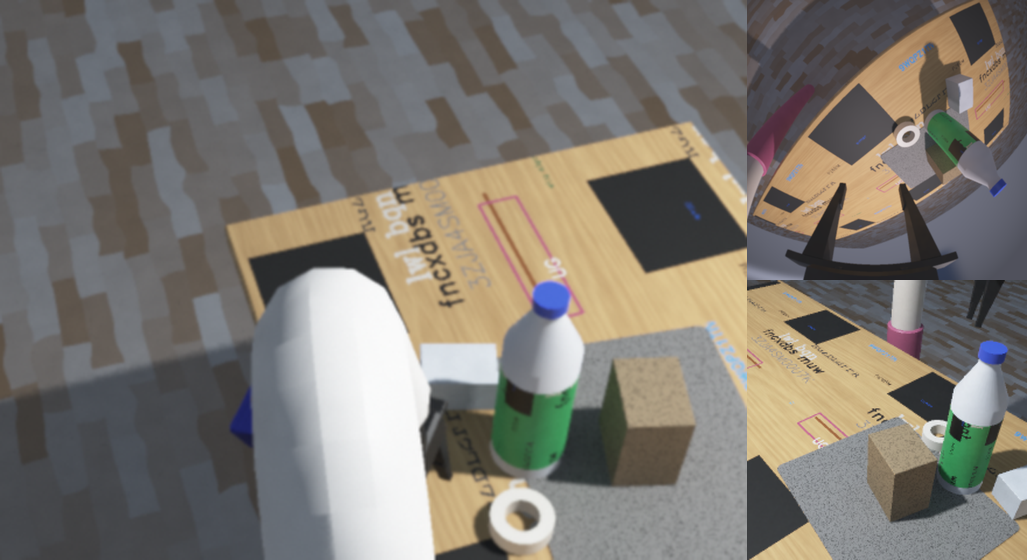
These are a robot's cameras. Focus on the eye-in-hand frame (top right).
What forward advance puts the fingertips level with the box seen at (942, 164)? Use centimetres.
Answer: around 14.8 cm
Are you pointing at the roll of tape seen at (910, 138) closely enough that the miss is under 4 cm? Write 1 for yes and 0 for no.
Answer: 0
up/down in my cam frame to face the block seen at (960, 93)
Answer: up
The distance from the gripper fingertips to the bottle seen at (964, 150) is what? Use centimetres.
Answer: around 16.6 cm
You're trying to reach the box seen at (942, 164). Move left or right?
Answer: right
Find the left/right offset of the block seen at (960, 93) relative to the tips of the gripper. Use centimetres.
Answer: right: 17.7 cm
